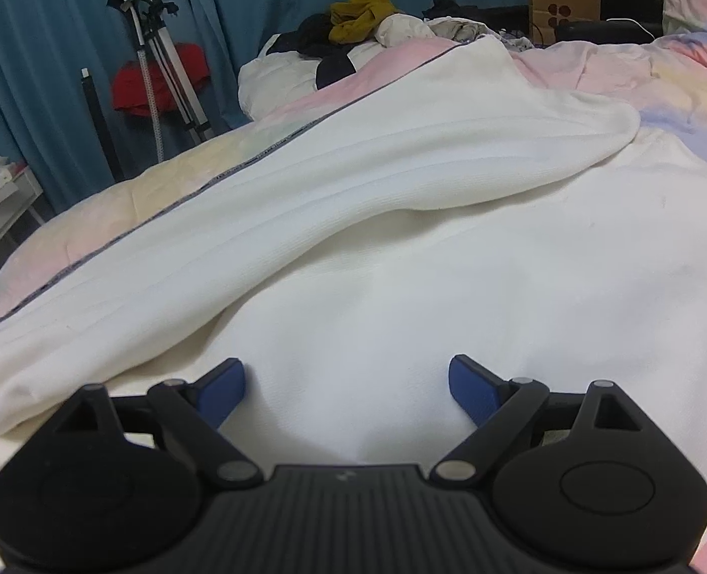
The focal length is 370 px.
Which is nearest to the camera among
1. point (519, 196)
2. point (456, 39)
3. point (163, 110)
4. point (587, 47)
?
point (519, 196)

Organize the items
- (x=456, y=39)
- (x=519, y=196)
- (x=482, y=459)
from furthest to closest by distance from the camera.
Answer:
(x=456, y=39)
(x=519, y=196)
(x=482, y=459)

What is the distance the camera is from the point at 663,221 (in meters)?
0.191

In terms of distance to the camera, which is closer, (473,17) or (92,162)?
(473,17)

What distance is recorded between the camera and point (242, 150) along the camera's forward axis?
46.1 cm

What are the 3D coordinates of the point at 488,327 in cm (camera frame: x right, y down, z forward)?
(6.8, 2.1, 17.9)

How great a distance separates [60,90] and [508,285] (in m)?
1.903

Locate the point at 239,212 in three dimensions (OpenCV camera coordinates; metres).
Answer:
(-0.094, -0.062, 0.294)

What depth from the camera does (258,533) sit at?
0.161 feet

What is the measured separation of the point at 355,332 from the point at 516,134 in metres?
0.231

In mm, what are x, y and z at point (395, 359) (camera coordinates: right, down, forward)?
(20, 34, 174)

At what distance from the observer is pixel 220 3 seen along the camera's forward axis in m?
1.072

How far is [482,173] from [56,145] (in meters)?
1.938

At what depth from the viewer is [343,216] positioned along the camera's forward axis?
18.8 cm

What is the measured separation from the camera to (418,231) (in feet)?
0.678

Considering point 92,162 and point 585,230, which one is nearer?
point 585,230

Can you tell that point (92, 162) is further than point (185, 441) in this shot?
Yes

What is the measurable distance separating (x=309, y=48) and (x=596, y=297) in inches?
47.23

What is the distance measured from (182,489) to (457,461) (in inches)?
2.00

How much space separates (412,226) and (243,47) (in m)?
1.439

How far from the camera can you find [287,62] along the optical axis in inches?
41.24

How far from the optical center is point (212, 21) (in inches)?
43.85

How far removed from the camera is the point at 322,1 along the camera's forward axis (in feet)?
3.782
